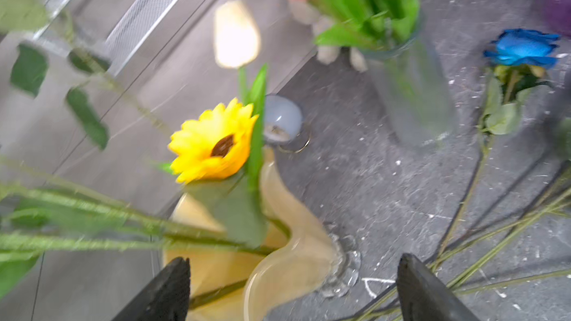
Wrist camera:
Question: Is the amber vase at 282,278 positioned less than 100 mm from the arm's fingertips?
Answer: No.

